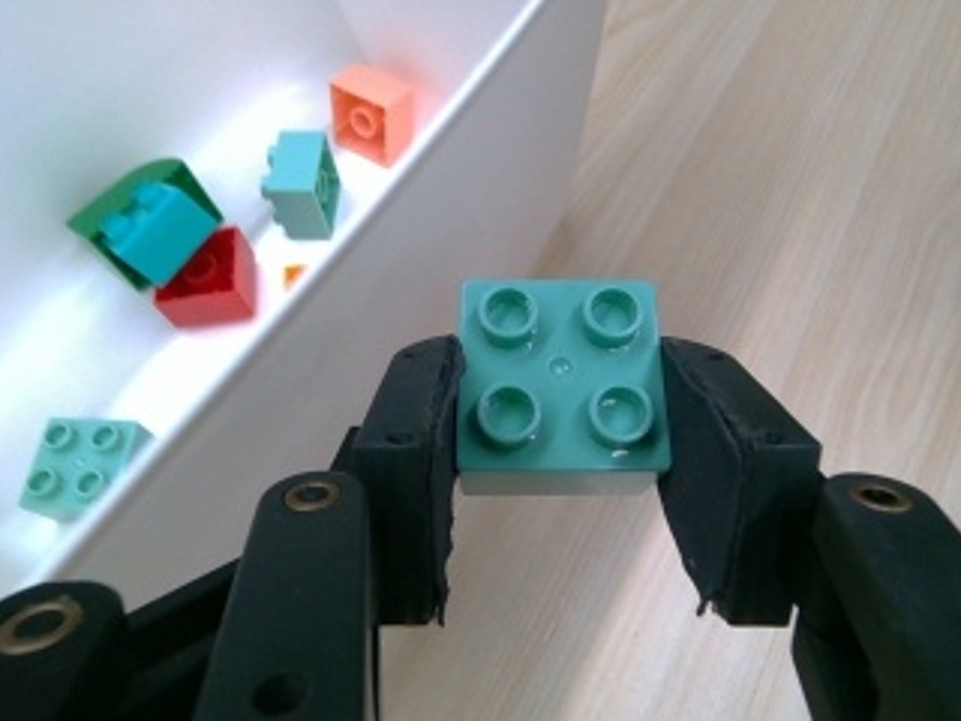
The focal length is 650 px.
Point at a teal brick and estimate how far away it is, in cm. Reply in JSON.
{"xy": [85, 452], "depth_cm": 21.9}
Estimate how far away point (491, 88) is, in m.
0.134
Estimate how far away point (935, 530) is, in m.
0.062
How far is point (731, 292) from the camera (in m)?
0.279
